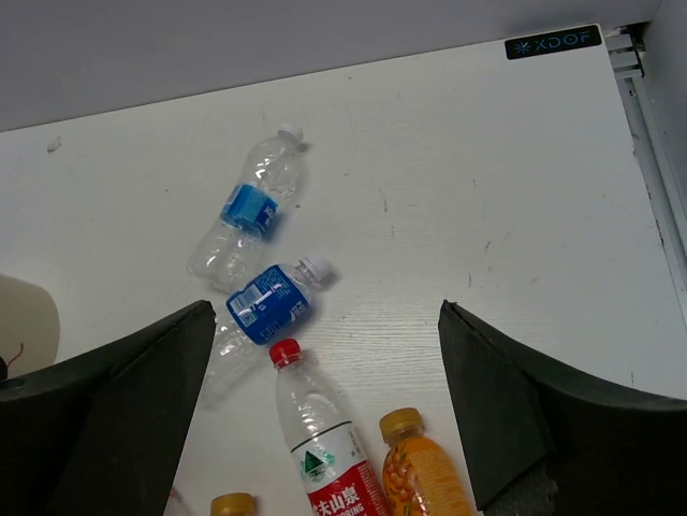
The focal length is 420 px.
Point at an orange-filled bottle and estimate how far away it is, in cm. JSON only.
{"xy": [423, 486], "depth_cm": 33.5}
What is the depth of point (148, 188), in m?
0.607
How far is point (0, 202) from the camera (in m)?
0.678
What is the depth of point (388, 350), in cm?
44.2
